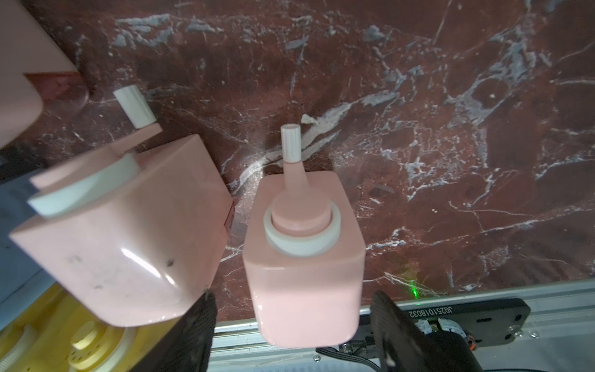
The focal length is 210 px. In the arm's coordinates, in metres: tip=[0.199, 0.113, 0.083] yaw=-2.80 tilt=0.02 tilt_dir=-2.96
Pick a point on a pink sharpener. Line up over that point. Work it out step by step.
Pink sharpener: at (306, 258)
Where the gripper would land: (294, 302)
Offset right in the picture ≈ 0.005 m
Offset up in the picture ≈ 0.025 m
Picture right, in the arm's axes = (cos(yaw), sin(yaw)) = (cos(-2.80), sin(-2.80)) = (-0.942, -0.335)
Picture up, in the arm's axes = (-sin(yaw), cos(yaw)) = (0.335, -0.942)
Move = offset right × picture right + offset up × picture up = 0.005 × (-0.942, -0.335) + 0.025 × (0.335, -0.942) = (0.004, -0.025) m
Goal = tip + move = (0.199, 0.113) + (0.004, -0.025) = (0.203, 0.088) m
Length of the move = √(0.004² + (-0.025)²) = 0.025 m
Lined up to begin with (within 0.02 m)? 0.025 ≥ 0.02, so no
